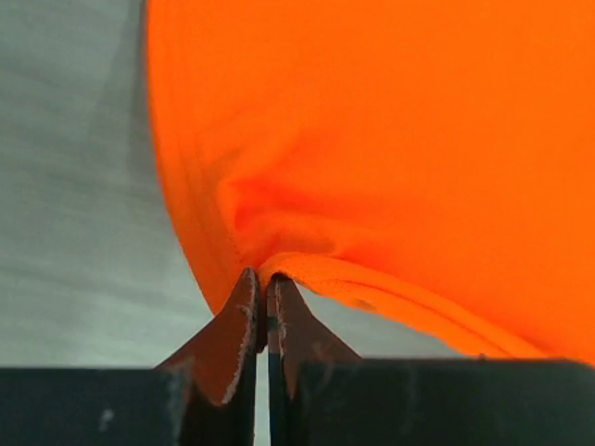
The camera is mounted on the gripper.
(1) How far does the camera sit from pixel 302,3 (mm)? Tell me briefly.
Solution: From where the picture was taken, pixel 302,3 is about 251 millimetres away.
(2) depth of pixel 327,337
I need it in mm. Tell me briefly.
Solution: Pixel 327,337 appears at a camera distance of 94 millimetres.
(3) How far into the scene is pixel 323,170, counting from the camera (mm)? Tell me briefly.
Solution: Pixel 323,170 has a depth from the camera of 253 millimetres.
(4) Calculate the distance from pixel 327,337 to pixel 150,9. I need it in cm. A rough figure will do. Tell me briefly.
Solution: Straight-line distance, pixel 327,337 to pixel 150,9: 20 centimetres.
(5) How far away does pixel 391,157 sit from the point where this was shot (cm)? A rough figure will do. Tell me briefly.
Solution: The estimated depth of pixel 391,157 from the camera is 27 centimetres.
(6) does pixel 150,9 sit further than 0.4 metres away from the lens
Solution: No
